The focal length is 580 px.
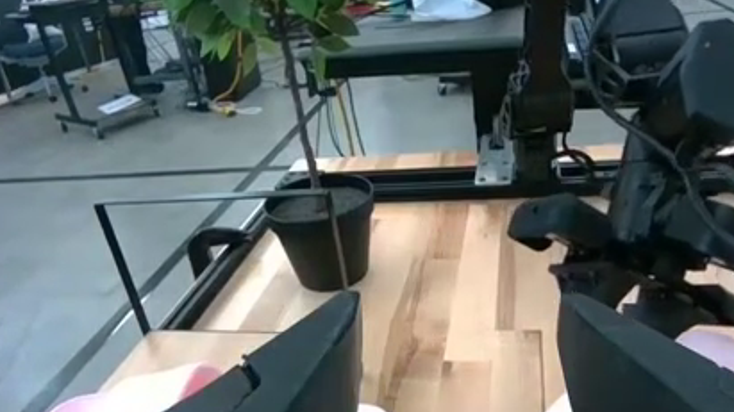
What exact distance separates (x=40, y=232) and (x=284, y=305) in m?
2.60

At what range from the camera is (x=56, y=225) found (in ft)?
9.34

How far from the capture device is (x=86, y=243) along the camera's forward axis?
2.63 m

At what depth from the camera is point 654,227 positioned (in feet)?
1.12

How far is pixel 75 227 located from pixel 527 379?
108.24 inches

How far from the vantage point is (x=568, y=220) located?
1.206 ft

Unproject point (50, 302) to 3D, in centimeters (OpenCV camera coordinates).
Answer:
(-118.2, 36.3, 224.4)

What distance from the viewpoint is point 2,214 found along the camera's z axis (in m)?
3.05

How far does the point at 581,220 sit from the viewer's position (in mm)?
366

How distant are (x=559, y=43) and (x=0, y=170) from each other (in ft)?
12.65

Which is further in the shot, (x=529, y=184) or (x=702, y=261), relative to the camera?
(x=529, y=184)

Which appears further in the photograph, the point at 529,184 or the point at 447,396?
the point at 529,184

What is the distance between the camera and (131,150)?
11.869 feet

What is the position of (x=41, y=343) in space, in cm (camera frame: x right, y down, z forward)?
(-109.9, 46.8, 202.7)

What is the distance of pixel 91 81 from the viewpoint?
173.88 inches

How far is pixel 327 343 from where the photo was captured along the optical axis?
8.2 centimetres

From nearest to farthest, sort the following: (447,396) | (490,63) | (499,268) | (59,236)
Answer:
(447,396), (499,268), (490,63), (59,236)

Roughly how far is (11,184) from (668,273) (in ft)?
12.36

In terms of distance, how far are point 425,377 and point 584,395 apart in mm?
434

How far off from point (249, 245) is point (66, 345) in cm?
157.8

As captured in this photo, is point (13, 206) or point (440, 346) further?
point (13, 206)

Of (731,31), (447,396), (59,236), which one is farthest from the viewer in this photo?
(59,236)

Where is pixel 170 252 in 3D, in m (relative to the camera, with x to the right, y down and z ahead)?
(-0.807, 0.193, 2.453)
